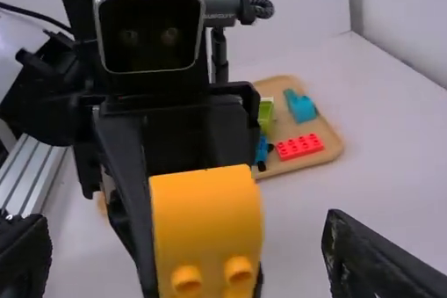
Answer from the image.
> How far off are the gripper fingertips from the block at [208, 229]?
approximately 0.7cm
